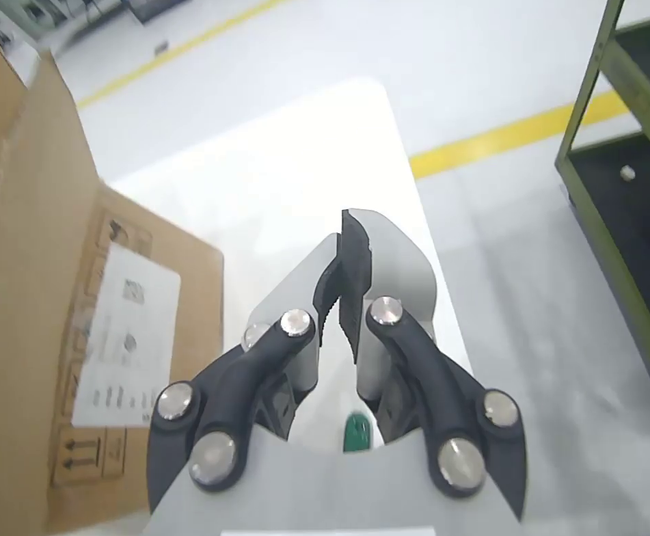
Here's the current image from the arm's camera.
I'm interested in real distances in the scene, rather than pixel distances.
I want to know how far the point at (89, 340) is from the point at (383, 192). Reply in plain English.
Taking depth into account, the point at (89, 340) and the point at (383, 192) are 0.279 m apart.
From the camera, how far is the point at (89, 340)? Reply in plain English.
The depth of the point at (89, 340) is 0.229 m.
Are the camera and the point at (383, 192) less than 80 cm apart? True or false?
True.
